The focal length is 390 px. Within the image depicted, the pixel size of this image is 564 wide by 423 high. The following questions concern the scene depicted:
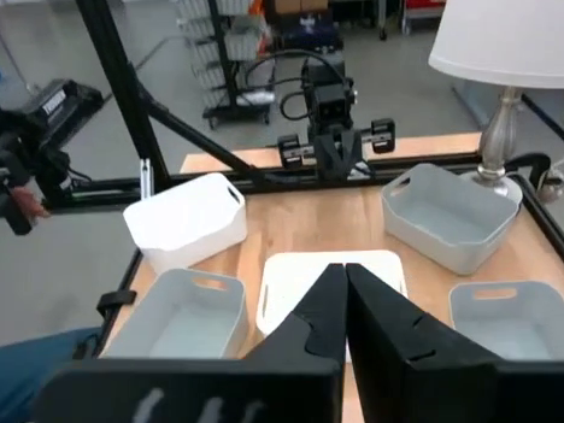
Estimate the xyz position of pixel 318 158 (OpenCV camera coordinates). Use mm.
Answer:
(58, -82, 601)

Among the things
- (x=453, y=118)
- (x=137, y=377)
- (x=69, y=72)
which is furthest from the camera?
(x=69, y=72)

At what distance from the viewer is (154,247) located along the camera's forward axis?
634 mm

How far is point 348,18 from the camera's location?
14.602 ft

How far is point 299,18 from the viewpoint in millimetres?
3902

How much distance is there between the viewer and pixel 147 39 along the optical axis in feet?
15.849

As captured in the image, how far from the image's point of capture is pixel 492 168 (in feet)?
2.168

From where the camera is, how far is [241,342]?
55.0 centimetres

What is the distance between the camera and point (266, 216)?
776 mm

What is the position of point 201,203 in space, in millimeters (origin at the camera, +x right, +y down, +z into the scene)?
(-157, -17, 783)

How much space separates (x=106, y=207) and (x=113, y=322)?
1.066 ft

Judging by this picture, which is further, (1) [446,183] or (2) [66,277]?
(2) [66,277]

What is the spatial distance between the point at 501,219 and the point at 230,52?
2499mm

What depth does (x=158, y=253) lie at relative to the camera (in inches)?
25.30

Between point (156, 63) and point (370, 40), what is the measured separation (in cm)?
231.8

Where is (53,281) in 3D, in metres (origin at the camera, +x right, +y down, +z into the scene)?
(-1.099, 0.338, 1.943)

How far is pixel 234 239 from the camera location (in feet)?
2.335

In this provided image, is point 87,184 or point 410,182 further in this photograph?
point 87,184

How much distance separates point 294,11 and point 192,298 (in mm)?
3919

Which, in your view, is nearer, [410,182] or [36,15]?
[410,182]

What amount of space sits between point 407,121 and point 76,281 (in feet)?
7.460

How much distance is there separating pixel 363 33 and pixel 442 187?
13.781 ft

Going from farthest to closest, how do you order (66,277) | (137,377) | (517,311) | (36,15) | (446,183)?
(36,15)
(66,277)
(446,183)
(517,311)
(137,377)
